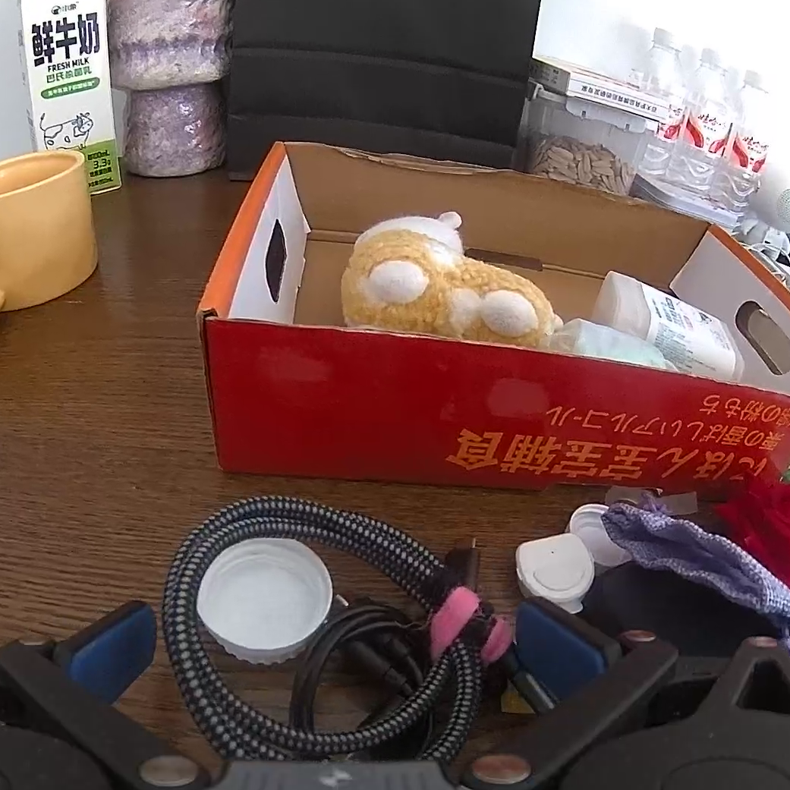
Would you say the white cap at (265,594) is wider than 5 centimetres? no
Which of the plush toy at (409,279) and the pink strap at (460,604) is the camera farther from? the plush toy
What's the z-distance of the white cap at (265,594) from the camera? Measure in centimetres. 16.2 centimetres
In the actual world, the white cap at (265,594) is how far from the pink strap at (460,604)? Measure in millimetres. 56 millimetres
